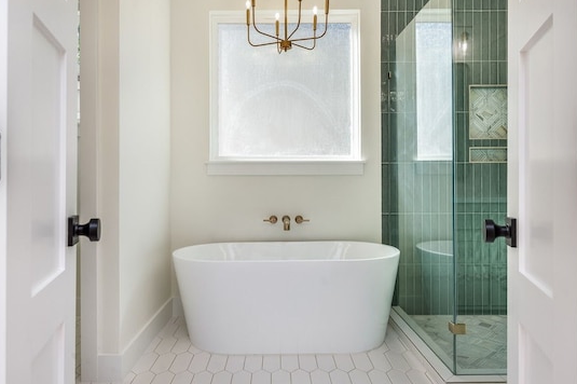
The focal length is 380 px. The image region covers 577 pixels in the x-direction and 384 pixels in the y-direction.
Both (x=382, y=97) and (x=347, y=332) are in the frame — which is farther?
(x=382, y=97)

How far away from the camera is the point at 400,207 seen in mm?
2795

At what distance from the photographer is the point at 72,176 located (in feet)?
3.26

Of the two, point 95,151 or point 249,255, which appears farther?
point 249,255

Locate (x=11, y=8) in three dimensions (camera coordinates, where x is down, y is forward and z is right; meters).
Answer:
(-0.29, 0.61, -0.44)

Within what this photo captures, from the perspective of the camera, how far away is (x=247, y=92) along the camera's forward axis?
3036mm

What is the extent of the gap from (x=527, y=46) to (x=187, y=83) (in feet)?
8.23

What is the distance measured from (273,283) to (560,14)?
1829 mm

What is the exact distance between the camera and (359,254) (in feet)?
9.17

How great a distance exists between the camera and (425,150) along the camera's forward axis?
7.85 ft

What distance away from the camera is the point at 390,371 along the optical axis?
2.03 m

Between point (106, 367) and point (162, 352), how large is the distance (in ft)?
1.25

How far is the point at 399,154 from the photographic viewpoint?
9.24ft

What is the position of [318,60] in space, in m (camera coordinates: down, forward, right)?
(-1.03, 3.03, 0.24)

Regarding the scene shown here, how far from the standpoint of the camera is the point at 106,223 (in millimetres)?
1976

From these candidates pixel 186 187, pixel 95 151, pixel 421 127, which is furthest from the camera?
pixel 186 187

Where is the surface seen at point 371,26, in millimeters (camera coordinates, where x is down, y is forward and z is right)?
(-1277, 2971, 641)

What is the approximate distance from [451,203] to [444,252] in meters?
0.29

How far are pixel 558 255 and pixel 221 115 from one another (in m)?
2.66

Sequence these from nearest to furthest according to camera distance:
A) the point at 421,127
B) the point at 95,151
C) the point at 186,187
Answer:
1. the point at 95,151
2. the point at 421,127
3. the point at 186,187

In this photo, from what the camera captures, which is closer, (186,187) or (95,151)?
(95,151)

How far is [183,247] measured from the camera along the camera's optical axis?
2.84 metres

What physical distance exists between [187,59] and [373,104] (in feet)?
4.85
